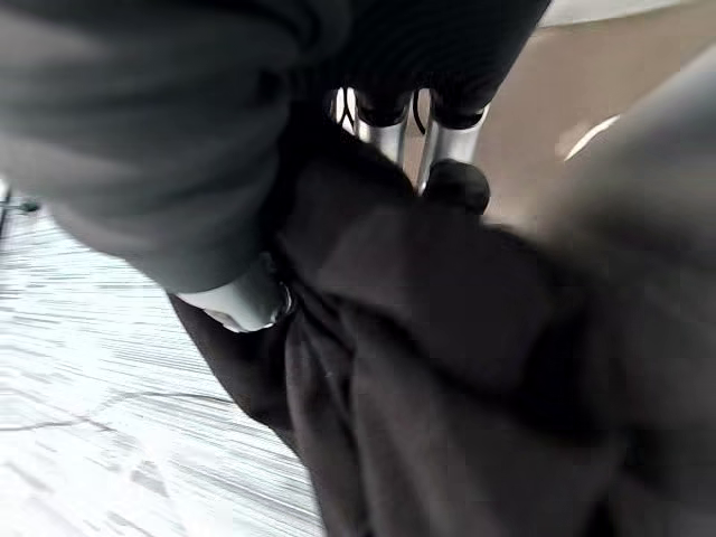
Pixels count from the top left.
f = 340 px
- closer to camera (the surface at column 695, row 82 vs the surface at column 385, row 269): The surface at column 385, row 269.
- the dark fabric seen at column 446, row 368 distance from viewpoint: 6.2 cm.
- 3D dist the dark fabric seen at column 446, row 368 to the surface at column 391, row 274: 2.0 cm.
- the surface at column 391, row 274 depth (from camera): 6.4 cm.
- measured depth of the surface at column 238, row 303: 8.3 cm.
